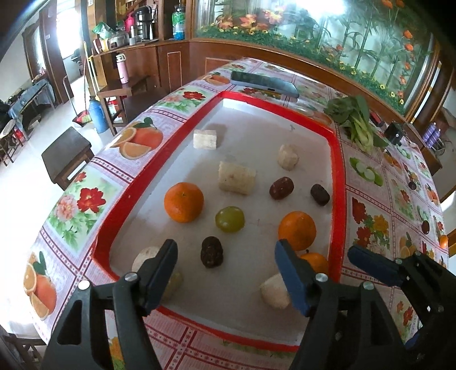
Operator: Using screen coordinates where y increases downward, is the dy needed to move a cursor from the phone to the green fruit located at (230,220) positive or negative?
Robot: positive
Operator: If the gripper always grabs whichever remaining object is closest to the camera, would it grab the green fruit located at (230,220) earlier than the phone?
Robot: yes
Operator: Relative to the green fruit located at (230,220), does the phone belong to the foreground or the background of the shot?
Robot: the background
